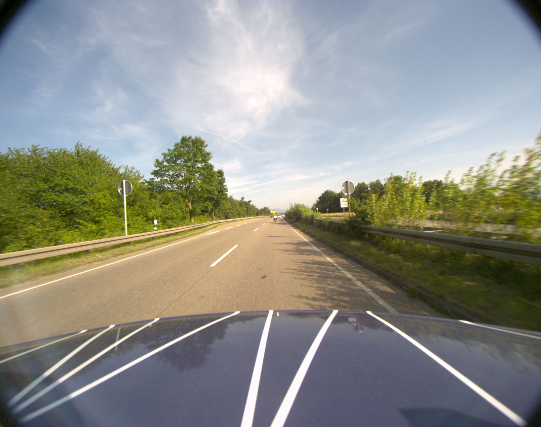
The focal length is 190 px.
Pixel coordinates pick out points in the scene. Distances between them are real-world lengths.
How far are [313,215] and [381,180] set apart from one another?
6794 cm

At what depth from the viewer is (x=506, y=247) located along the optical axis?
3.25 m

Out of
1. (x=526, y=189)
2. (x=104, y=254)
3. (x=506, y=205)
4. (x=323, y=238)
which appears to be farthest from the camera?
(x=323, y=238)

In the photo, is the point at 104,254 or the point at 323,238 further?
the point at 323,238

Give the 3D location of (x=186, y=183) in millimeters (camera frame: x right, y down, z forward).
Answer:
(-9330, -3512, 20789)

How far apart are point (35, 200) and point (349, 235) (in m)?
29.7

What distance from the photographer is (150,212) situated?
17.5m

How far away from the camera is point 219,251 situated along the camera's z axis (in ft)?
29.1

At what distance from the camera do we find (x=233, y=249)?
9308 mm

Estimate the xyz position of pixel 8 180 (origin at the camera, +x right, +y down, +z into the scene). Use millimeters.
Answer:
(-10742, -1452, 7762)

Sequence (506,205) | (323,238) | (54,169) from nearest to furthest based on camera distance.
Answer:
(506,205), (323,238), (54,169)

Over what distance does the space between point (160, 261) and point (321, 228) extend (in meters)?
10.5

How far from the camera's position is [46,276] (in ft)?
17.5

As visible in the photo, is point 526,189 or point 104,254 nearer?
point 526,189

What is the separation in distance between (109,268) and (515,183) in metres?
10.5

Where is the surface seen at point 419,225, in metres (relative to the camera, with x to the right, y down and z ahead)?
(4.02, 0.28, 5.18)

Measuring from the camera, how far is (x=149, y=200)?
1940 centimetres

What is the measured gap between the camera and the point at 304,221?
22413 millimetres

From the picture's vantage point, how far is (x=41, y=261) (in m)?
5.50

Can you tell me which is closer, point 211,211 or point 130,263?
point 130,263

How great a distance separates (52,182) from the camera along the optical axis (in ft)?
73.3

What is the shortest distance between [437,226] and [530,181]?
1.60 m

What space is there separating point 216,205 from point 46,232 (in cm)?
2804
